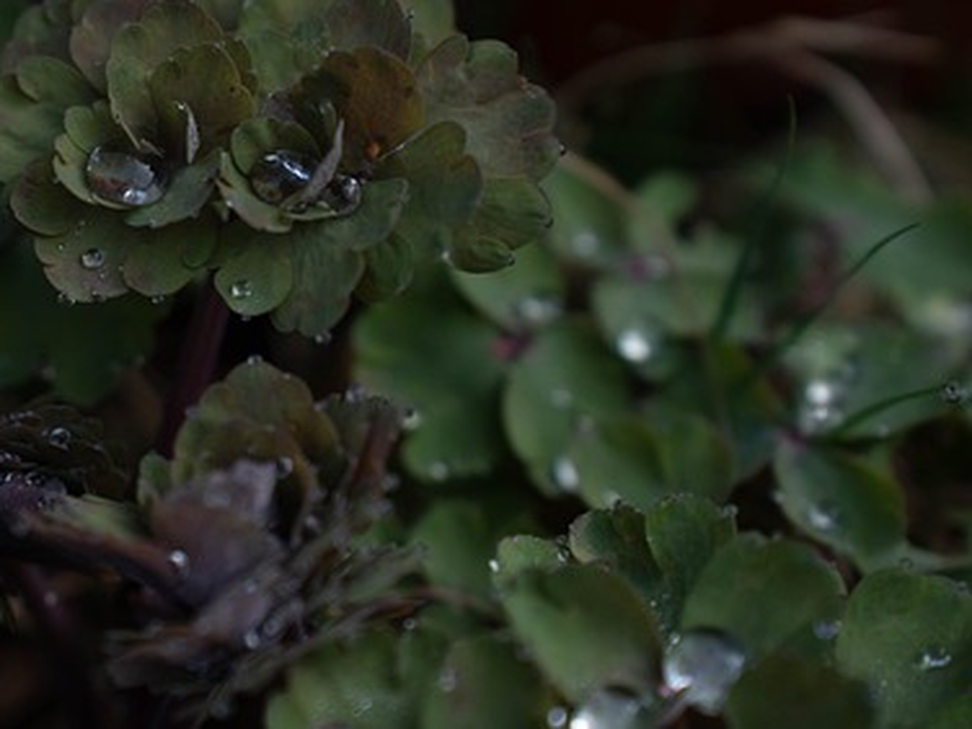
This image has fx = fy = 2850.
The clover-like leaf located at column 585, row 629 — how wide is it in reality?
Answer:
0.011 m
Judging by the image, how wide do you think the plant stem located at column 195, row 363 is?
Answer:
0.003 m
